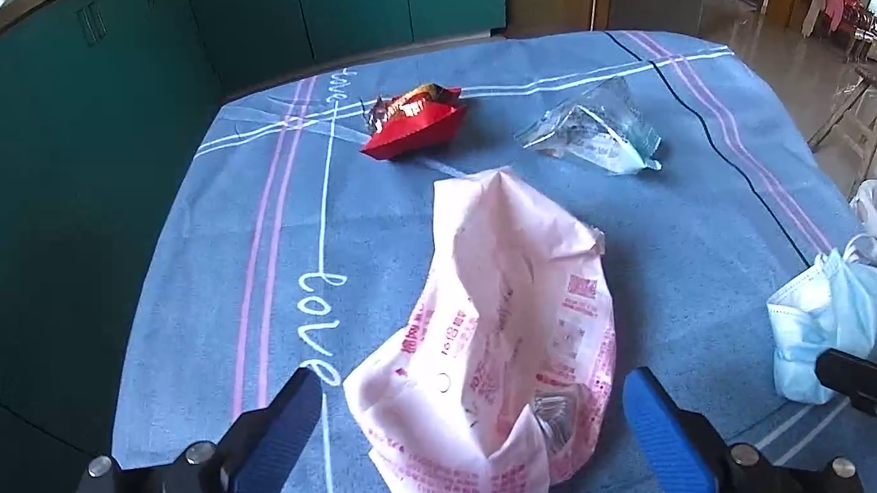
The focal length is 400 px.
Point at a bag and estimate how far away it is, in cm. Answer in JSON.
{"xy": [481, 406], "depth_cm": 11.0}
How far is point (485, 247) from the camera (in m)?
0.141
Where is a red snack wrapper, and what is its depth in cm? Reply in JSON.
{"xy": [427, 116], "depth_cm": 23.0}
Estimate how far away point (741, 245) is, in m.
0.199
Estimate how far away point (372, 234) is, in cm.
21.6
